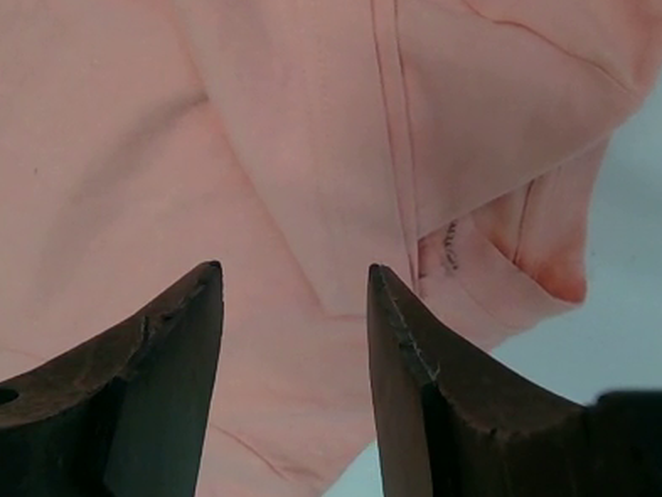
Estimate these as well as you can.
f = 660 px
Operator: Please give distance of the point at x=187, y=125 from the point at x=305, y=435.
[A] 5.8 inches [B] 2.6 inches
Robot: A
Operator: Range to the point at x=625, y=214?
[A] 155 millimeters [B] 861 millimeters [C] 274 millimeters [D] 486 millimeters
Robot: C
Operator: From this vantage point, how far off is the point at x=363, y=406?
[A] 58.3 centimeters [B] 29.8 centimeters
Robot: B
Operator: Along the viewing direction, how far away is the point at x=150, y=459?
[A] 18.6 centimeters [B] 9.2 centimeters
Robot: B
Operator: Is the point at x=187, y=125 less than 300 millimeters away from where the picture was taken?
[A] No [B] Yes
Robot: B
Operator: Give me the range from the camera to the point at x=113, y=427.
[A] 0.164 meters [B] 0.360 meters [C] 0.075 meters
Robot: C
